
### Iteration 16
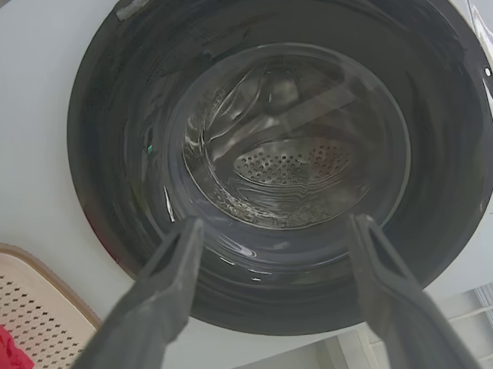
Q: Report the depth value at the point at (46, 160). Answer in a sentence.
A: The point at (46, 160) sits 48.9 cm from the camera.
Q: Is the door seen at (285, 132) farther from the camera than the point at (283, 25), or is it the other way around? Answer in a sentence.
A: Given the door seen at (285, 132) and the point at (283, 25), the farther one from the lens is the door seen at (285, 132).
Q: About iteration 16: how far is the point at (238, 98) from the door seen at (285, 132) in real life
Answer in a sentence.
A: A straight line from the door seen at (285, 132) to the point at (238, 98) would be 7.4 cm long.
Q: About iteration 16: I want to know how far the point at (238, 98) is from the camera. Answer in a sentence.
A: The point at (238, 98) sits 47.2 cm from the camera.

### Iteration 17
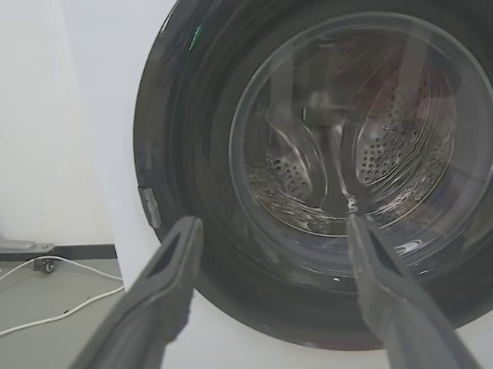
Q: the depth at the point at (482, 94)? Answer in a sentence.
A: The point at (482, 94) sits 38.4 cm from the camera.

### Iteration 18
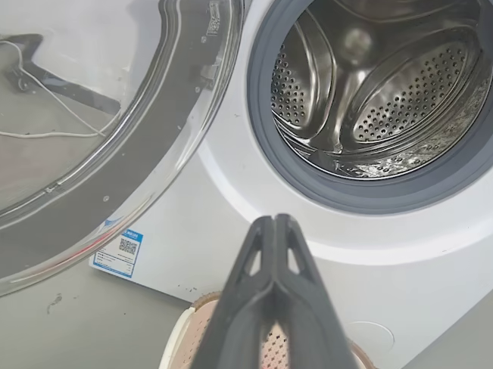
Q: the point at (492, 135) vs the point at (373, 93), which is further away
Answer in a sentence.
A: In terms of distance to the camera, between the point at (492, 135) and the point at (373, 93) the larger belongs to the point at (373, 93).
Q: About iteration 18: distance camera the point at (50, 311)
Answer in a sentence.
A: Measured from the camera, the point at (50, 311) is 60.8 cm away.
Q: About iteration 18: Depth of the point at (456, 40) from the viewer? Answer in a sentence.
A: The estimated depth of the point at (456, 40) from the camera is 68.3 cm.
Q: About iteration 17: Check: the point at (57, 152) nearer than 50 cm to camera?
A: No.
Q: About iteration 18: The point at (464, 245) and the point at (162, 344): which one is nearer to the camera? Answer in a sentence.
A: Looking at the point at (464, 245) and the point at (162, 344), the camera sits closer to the point at (464, 245).
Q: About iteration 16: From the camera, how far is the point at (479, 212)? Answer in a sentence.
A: The point at (479, 212) sits 41.9 cm from the camera.
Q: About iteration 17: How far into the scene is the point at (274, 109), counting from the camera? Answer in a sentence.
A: The point at (274, 109) appears at a camera distance of 43.3 cm.
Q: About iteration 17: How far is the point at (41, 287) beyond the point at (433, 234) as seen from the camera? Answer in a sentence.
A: The camera's distance to the point at (41, 287) is greater than its distance to the point at (433, 234) by 63.3 cm.
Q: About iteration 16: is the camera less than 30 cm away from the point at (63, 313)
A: No.
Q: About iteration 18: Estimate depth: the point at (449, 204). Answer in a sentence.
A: The point at (449, 204) lies at roughly 49.9 cm from the camera.
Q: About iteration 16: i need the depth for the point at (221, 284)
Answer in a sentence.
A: Looking through the camera, the point at (221, 284) is about 52.6 cm away.
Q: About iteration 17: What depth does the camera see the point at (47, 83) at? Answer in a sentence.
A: Relative to the camera, the point at (47, 83) sits at a depth of 100.4 cm.
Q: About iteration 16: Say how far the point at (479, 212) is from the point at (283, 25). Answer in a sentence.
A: The distance of the point at (479, 212) from the point at (283, 25) is about 31.1 cm.
